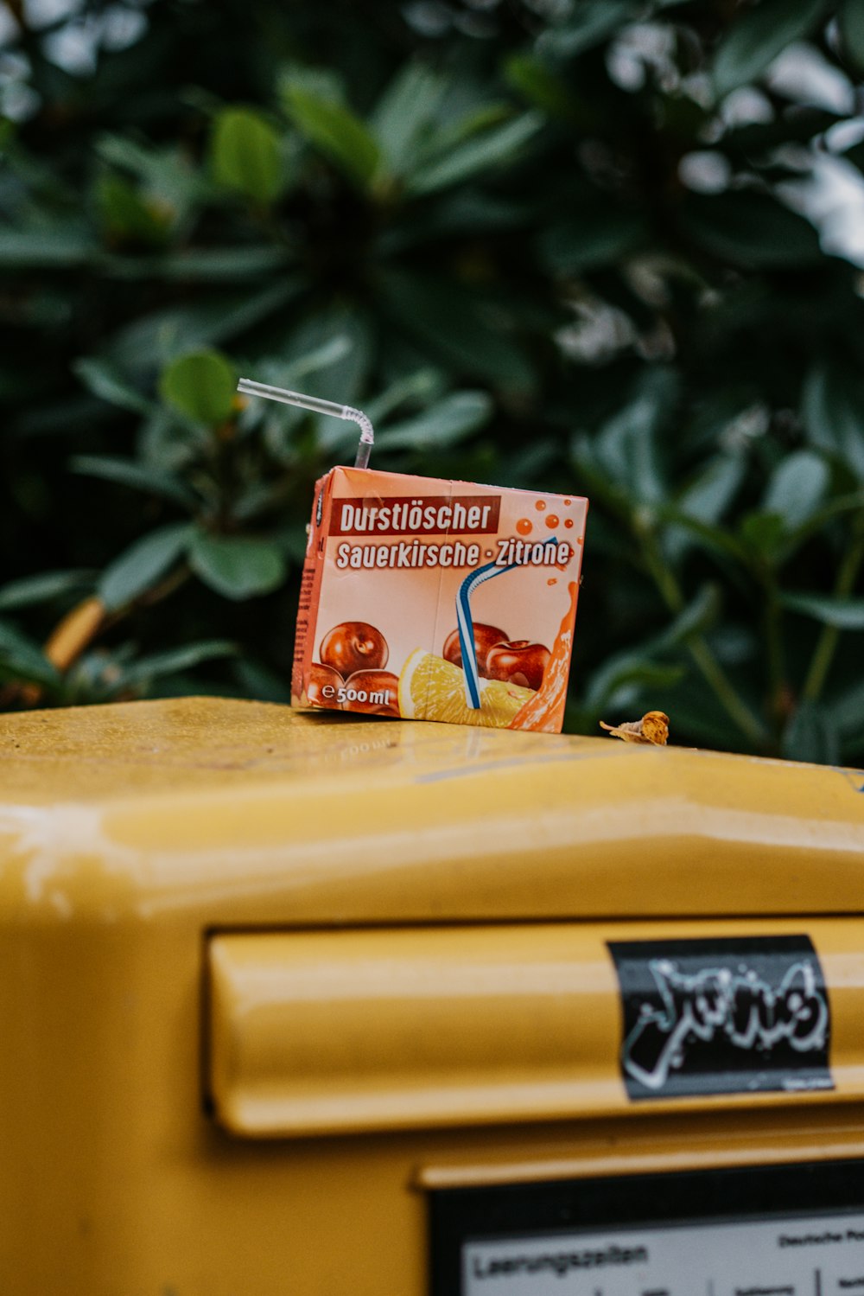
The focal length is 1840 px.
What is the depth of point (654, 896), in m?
0.571
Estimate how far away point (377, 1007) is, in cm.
53.3
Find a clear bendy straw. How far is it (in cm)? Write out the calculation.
Location: (318, 408)
Edge pixels: (241, 379), (373, 439)
Apparent span = √((373 - 241)² + (439 - 379)²) = 145 px
True span ≈ 5.8 cm
Depth = focal length · true span / apparent span = 1840 · 5.8 / 145 = 73.6 cm
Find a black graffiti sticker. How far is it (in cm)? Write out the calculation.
Location: (723, 1016)
Edge pixels: (625, 1013), (829, 1018)
Apparent span = √((829 - 625)² + (1018 - 1013)²) = 204 px
True span ≈ 6.3 cm
Depth = focal length · true span / apparent span = 1840 · 6.3 / 204 = 56.8 cm
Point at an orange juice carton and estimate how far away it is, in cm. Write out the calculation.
Location: (439, 600)
Edge pixels: (302, 587), (574, 613)
Apparent span = √((574 - 302)² + (613 - 587)²) = 273 px
True span ≈ 10.1 cm
Depth = focal length · true span / apparent span = 1840 · 10.1 / 273 = 68.1 cm
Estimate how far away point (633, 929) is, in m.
0.568
